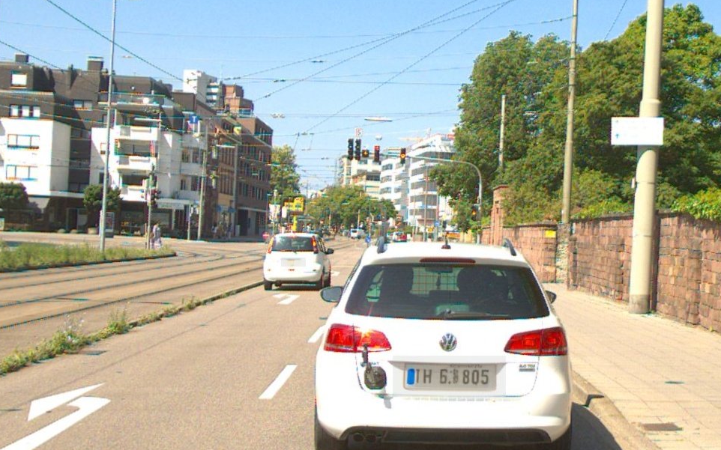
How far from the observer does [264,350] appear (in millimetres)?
15635

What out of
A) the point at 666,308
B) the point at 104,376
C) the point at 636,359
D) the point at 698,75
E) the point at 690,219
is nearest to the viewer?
the point at 104,376

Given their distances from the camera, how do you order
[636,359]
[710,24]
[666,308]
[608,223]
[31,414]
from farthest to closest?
[710,24], [608,223], [666,308], [636,359], [31,414]

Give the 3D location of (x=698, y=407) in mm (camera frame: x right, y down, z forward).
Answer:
(2924, 1507, 10297)

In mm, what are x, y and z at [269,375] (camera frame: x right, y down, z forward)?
(-968, 1531, 12965)

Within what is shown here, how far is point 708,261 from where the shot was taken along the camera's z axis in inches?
779

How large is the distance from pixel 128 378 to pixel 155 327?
6.35 meters

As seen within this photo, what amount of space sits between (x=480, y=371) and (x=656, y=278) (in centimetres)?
1741

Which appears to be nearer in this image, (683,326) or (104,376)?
(104,376)

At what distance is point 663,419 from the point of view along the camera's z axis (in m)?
9.92

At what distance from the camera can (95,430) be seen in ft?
30.6

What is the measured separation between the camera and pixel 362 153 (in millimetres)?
65133

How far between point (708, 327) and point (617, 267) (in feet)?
31.3

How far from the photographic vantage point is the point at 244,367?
13.8 m

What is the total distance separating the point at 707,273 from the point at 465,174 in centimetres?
5709

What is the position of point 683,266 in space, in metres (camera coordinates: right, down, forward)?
(5.79, 0.70, 21.39)

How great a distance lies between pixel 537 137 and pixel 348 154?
406 inches

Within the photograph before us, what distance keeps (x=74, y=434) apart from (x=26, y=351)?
509 centimetres

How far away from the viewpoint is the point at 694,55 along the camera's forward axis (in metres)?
65.6

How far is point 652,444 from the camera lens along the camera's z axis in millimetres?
8580

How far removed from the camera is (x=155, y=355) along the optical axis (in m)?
15.1

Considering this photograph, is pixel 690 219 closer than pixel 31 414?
No

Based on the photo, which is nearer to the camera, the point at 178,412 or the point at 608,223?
the point at 178,412
